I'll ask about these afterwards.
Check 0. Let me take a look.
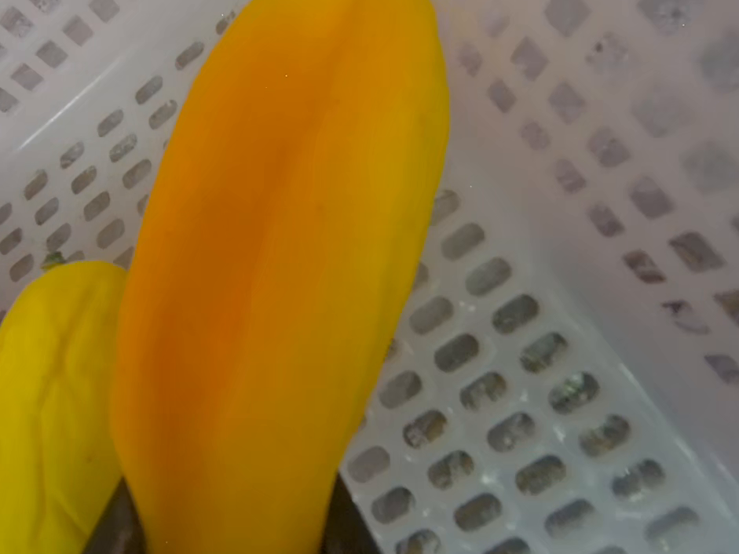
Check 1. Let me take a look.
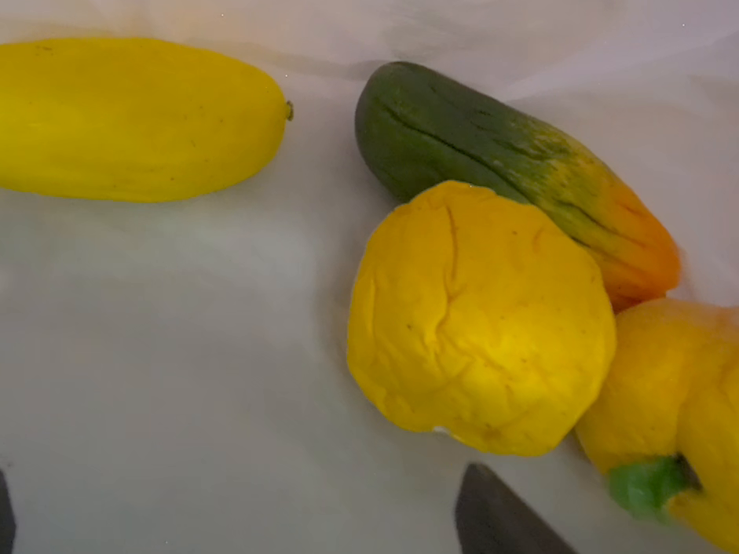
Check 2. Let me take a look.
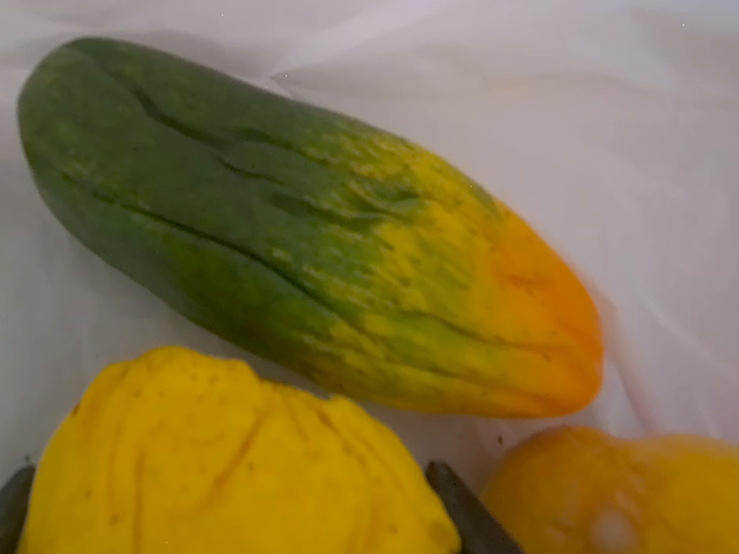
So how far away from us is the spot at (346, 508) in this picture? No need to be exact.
About 7 centimeters.
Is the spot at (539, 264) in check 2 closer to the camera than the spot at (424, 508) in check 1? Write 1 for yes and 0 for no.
1
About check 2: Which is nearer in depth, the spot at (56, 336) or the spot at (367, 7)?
The spot at (56, 336).
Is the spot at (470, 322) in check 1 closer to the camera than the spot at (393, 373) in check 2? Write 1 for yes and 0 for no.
0
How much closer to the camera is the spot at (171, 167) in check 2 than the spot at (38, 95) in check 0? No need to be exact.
5 centimeters.
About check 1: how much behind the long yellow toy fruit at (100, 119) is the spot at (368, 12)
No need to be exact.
About 12 centimeters.
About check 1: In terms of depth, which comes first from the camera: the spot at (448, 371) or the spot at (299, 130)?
The spot at (448, 371).
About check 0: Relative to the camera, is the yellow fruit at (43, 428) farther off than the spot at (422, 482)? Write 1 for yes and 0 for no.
0
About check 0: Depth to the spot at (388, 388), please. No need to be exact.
About 15 centimeters.
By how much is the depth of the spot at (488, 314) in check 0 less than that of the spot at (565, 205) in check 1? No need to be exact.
7 centimeters.
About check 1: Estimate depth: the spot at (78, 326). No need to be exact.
About 16 centimeters.
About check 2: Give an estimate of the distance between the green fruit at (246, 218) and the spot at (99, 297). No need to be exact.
About 5 centimeters.
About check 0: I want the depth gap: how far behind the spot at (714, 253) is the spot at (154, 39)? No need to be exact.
About 5 centimeters.
